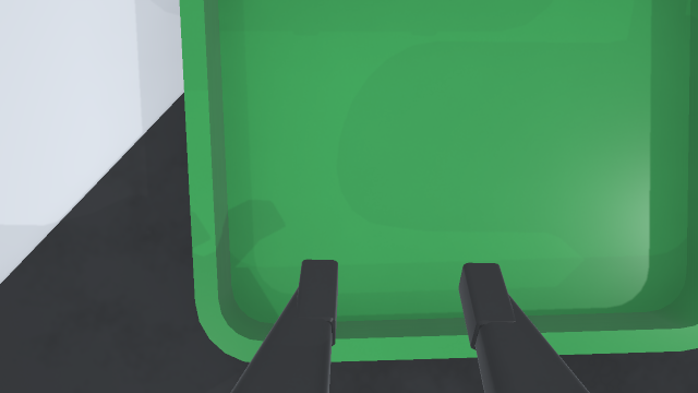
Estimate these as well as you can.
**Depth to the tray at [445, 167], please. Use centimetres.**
16

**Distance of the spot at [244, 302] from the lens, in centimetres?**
16

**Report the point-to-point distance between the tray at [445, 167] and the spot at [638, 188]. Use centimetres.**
6

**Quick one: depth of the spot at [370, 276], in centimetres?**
16

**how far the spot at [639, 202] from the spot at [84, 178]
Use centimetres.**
18

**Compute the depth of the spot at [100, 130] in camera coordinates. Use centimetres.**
16

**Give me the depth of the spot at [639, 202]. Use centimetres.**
16

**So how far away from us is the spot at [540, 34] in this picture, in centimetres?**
16

